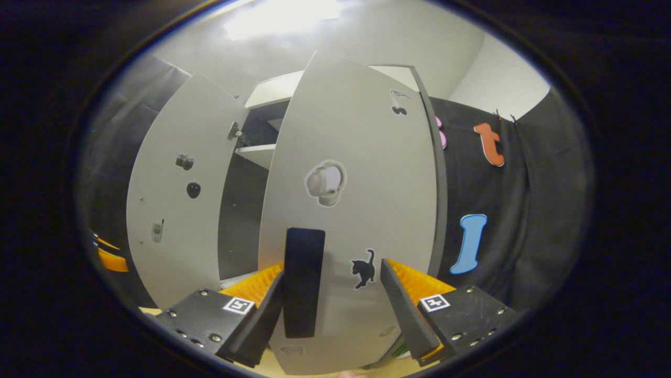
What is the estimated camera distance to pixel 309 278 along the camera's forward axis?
11.9cm

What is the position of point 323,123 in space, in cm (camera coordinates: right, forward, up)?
(-1.5, 17.9, 9.1)

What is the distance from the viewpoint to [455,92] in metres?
1.39

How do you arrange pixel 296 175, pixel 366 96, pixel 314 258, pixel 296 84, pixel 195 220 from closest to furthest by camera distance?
pixel 314 258, pixel 296 175, pixel 366 96, pixel 195 220, pixel 296 84

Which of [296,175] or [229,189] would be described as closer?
[296,175]

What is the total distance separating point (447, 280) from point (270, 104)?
3.263 ft

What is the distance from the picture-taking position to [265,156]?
1.392ft

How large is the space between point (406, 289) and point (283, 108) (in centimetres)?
50.4

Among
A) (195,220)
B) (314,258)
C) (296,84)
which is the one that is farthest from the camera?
(296,84)

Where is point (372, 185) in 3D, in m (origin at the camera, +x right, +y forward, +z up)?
(0.043, 0.191, 0.010)

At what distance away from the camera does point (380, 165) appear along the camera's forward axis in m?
0.20

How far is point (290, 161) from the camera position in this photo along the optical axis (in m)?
0.16

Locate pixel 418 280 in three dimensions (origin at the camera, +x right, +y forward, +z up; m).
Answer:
(0.061, 0.099, -0.074)

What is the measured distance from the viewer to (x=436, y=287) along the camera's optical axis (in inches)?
3.22

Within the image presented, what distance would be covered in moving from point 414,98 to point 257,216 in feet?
1.89

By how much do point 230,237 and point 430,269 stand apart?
0.48m

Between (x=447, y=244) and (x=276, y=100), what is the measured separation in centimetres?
83.4

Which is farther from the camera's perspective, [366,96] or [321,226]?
[366,96]

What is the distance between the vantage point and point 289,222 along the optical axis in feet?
0.50

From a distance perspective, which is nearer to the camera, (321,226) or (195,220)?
(321,226)

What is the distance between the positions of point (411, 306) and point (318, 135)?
192 millimetres

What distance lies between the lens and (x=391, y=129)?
21.6cm

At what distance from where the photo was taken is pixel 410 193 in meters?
0.21
